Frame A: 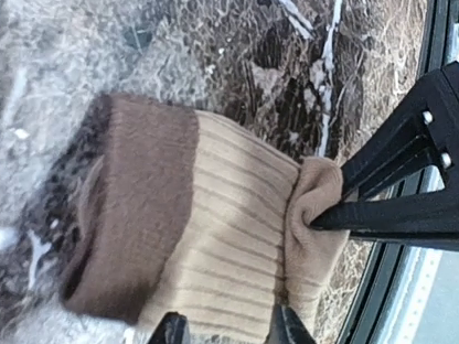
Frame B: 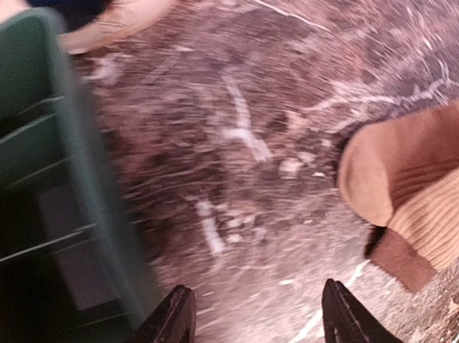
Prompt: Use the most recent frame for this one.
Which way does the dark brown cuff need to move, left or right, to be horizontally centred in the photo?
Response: Left.

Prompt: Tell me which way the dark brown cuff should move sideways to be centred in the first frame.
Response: Right.

